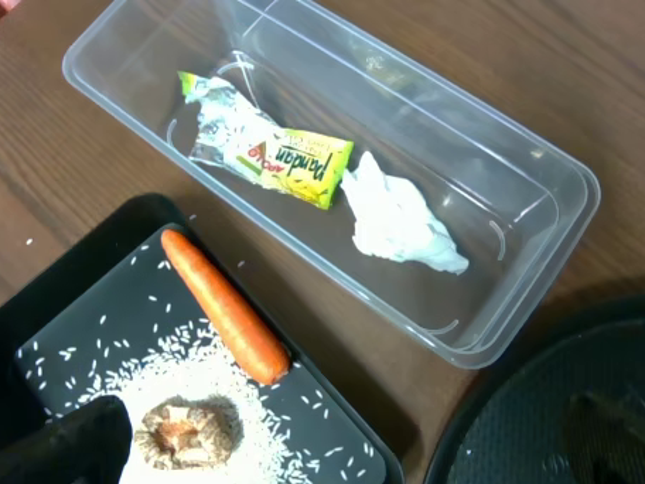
**Question:** How much more must the gripper move forward for its fingers to be level with the shallow black tray at pixel 2,405, in meters? Round it.
**Answer:** Only counting the approach direction, the shallow black tray at pixel 2,405 is forward of the fingertip plane by 0.17 meters.

**Question:** How far is the white tissue from where the fingertips are, in meters? Round it.
**Answer:** The white tissue is located 0.23 meters from the end effector's fingertips.

**Question:** what sideways move puts the gripper in line with the carrot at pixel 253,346, in meters? Round it.
**Answer:** I need to move sideways to line up with the carrot, and the move is 0.06 meters left.

**Question:** Would moving the gripper 0.3 meters in its pointing direction leave it still before the carrot?
**Answer:** No.

**Question:** Figure out whether the shallow black tray at pixel 2,405 lies left or right of the hand.
**Answer:** To grasp the shallow black tray at pixel 2,405, the jaws have to slide left.

